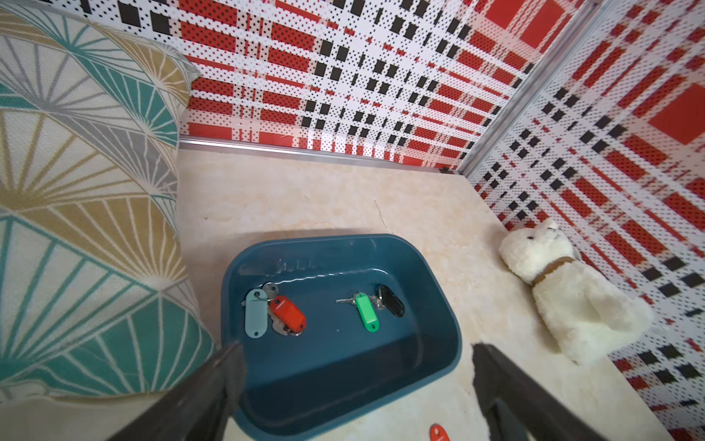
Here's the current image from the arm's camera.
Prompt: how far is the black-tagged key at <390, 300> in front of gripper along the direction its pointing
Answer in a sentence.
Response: Depth-wise, along the approach, the black-tagged key at <390, 300> lies in front of the fingers by 201 mm.

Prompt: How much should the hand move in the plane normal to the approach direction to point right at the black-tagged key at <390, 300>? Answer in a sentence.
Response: In the gripper's own frame, pointing the fingers straight at the black-tagged key at <390, 300> calls for a shift of 48 mm to the right and 168 mm down.

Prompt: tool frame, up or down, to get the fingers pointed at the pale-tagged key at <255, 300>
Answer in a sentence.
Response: In the tool frame, pointing straight at the pale-tagged key at <255, 300> requires the gripper to move down.

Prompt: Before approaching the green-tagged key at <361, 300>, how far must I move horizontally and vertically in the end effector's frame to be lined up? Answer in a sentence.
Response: Aligning the claw with the green-tagged key at <361, 300> in the gripper's frame takes 6 mm to the right and 153 mm down.

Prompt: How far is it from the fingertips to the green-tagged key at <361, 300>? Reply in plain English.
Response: Straight-line range from the fingertips to the green-tagged key at <361, 300>: 241 mm.

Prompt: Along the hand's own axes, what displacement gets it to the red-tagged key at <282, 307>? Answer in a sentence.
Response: Using the gripper's own axes, the move from the fingertips to the red-tagged key at <282, 307> is 84 mm to the left, 126 mm down and 149 mm forward.

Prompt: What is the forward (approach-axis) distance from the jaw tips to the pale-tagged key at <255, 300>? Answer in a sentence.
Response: The approach-axis offset between the TCP and the pale-tagged key at <255, 300> is 146 mm.

